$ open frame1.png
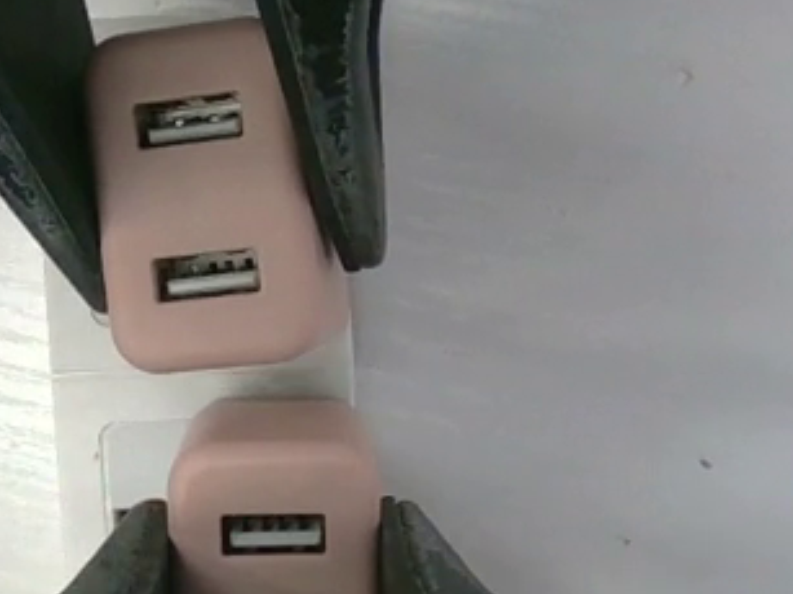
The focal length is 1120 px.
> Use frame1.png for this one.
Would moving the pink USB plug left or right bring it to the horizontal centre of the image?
Right
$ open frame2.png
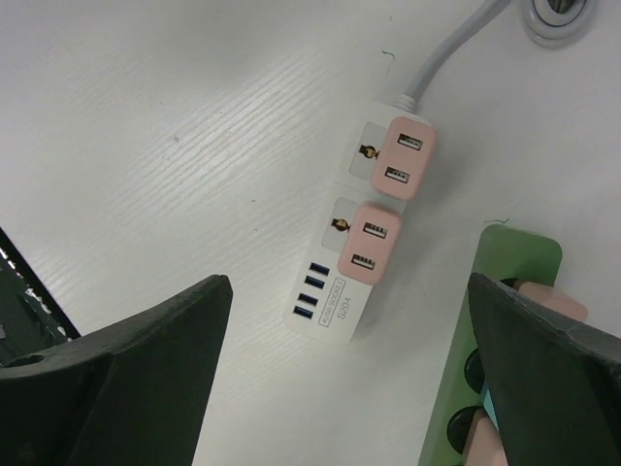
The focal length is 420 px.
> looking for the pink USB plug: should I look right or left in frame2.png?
Right
